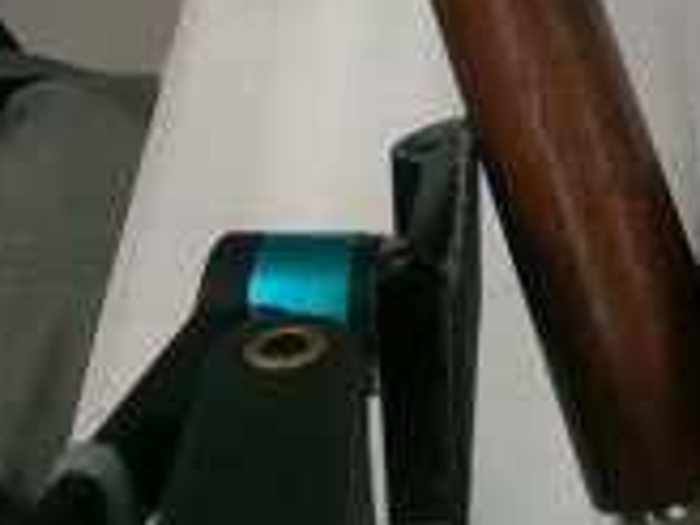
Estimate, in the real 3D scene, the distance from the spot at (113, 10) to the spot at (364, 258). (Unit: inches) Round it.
49 in
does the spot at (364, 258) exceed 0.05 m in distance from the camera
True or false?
true
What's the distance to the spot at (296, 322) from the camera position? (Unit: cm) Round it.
7 cm
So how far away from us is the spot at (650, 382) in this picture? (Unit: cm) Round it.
8 cm
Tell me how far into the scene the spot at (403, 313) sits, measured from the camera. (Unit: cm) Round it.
7 cm
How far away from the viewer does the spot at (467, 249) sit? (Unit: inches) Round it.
3 in
